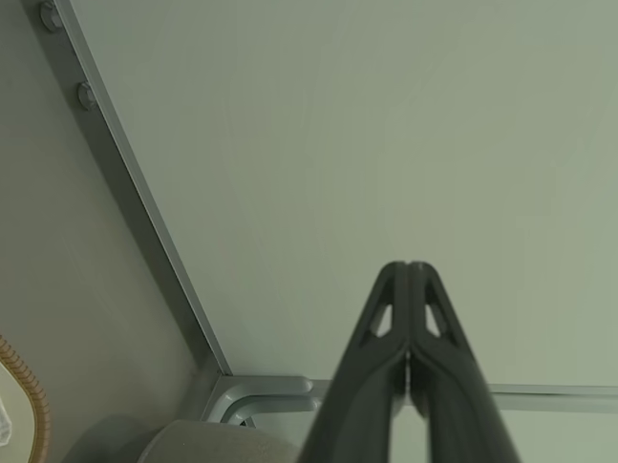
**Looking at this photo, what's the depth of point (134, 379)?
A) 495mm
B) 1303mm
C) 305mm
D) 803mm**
D) 803mm

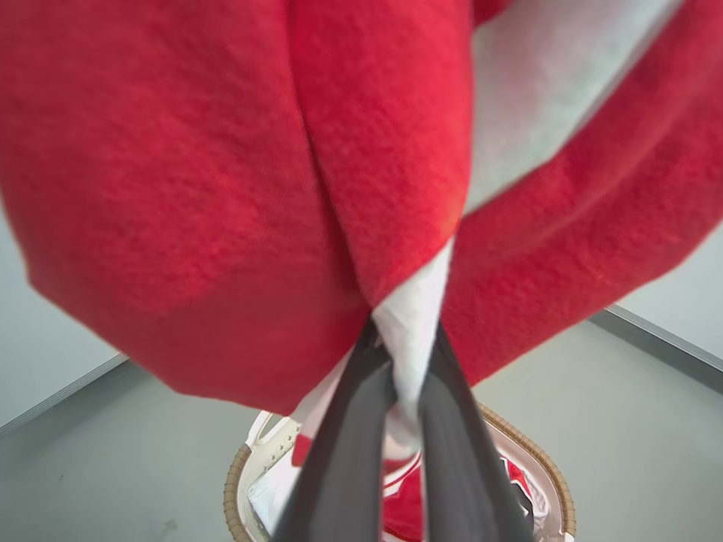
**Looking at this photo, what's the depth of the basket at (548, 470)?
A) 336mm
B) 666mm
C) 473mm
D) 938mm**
A) 336mm

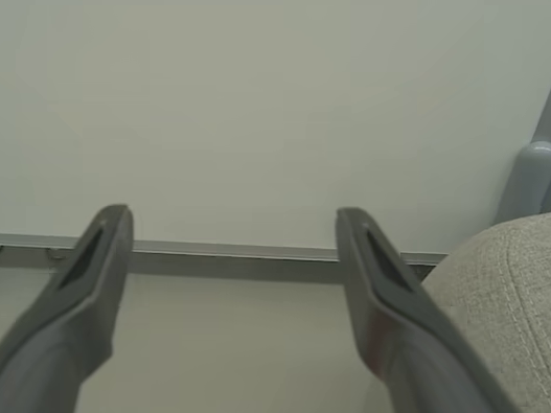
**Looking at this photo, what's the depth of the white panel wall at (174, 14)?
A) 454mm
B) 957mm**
A) 454mm

